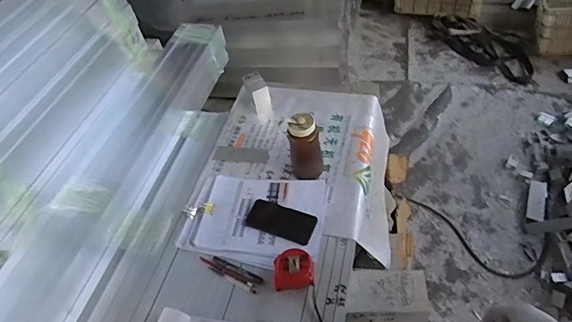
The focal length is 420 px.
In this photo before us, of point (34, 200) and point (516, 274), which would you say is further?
point (516, 274)

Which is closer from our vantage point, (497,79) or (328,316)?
(328,316)

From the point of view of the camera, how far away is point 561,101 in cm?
201.6

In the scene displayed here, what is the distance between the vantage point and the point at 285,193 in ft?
3.506

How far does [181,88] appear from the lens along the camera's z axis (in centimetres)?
137.4

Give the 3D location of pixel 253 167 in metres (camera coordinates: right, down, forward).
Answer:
(-0.087, 0.016, 1.149)

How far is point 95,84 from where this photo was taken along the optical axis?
1.416 meters

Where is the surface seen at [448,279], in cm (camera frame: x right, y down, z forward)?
(58.8, 42.6, 150.1)

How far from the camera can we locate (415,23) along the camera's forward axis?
2.598 meters

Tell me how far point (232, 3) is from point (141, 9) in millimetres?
939

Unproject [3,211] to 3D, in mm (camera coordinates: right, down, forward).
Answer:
(-739, 129, 1136)

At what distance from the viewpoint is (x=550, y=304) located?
1.396 m

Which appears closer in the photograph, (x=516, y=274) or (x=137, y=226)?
(x=137, y=226)

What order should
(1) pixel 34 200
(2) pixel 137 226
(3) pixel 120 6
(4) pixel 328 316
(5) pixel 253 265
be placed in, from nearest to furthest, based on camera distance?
(4) pixel 328 316 → (5) pixel 253 265 → (2) pixel 137 226 → (1) pixel 34 200 → (3) pixel 120 6

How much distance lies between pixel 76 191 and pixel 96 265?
0.191 m

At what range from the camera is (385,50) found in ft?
8.014

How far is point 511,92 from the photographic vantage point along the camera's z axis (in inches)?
83.41

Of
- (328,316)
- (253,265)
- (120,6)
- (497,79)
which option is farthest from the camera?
(497,79)

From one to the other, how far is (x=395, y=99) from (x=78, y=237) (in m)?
1.595

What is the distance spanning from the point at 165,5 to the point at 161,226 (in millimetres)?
925

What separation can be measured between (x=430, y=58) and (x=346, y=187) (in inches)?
64.48

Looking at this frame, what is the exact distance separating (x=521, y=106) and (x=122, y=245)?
1939 mm

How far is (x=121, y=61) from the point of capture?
4.939 ft
